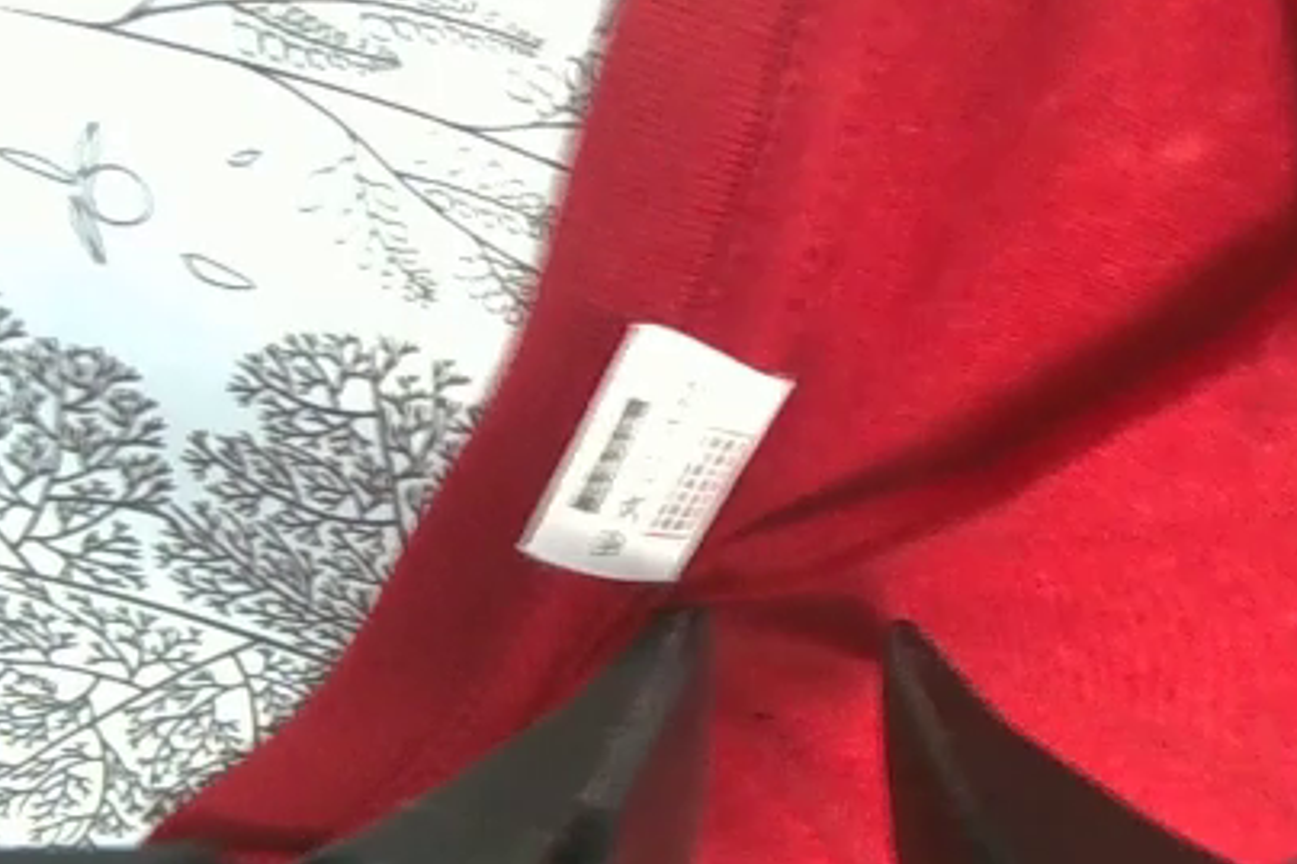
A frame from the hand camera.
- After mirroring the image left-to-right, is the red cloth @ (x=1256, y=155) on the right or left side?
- left
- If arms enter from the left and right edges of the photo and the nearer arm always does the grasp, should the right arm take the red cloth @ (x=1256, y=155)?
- yes
